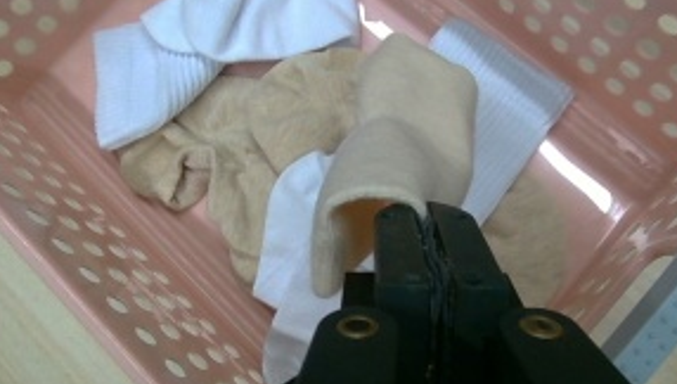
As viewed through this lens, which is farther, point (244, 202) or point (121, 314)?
point (244, 202)

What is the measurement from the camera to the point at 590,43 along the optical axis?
0.206m

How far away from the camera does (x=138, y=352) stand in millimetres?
164

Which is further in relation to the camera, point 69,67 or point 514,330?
point 69,67

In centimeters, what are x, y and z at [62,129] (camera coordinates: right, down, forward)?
(-13.9, -3.2, 27.2)

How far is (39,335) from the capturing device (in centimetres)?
25.4

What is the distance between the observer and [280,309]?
8.47 inches

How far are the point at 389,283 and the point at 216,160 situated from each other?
6.71 inches

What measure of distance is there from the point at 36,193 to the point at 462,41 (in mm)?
191

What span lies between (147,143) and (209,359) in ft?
0.365

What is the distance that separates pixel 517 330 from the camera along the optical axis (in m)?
0.068

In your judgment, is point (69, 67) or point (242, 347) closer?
point (242, 347)

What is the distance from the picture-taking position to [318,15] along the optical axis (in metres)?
0.253

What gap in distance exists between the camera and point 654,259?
166mm

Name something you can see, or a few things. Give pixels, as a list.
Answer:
- beige sock (403,143)

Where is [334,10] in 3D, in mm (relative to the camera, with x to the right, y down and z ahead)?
(-1, -87, 253)

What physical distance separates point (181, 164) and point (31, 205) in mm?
64

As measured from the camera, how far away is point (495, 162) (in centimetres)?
22.7
